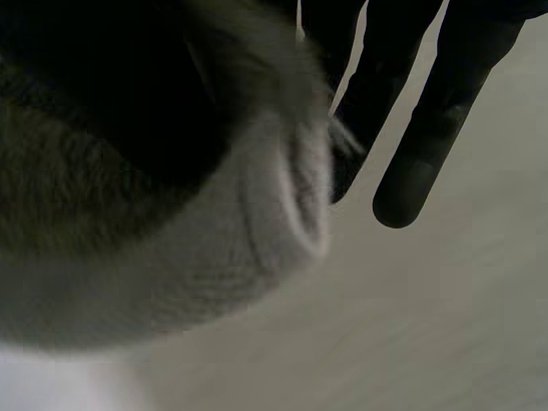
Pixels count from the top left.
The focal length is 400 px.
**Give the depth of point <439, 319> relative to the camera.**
Around 54.8 centimeters.

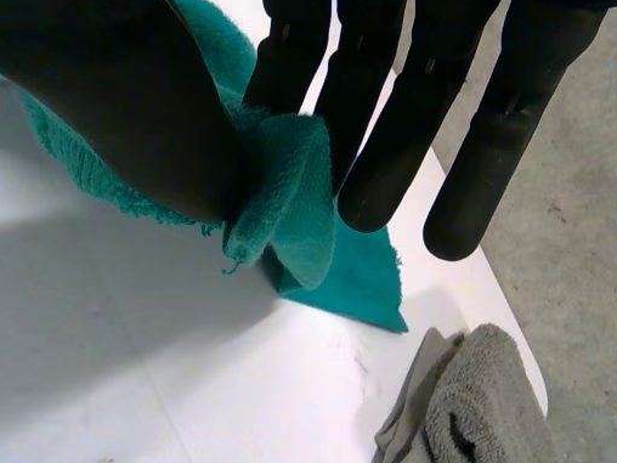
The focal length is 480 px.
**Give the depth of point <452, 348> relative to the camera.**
Around 44.7 centimeters.

